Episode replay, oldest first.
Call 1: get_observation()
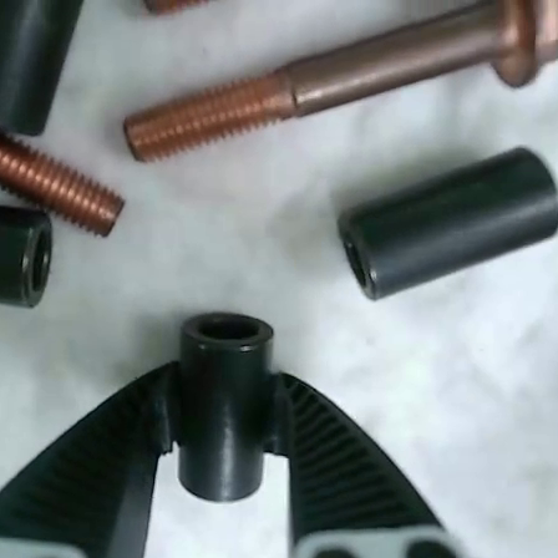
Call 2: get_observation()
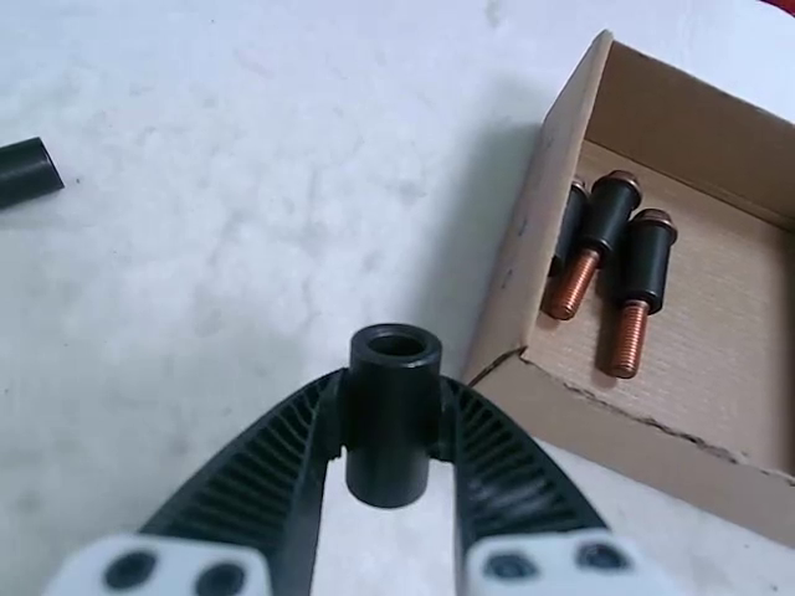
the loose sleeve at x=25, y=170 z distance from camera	17.9cm
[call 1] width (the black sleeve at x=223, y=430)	2.1cm
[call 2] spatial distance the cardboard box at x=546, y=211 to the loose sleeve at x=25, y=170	16.7cm
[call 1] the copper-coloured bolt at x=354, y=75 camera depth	11.1cm
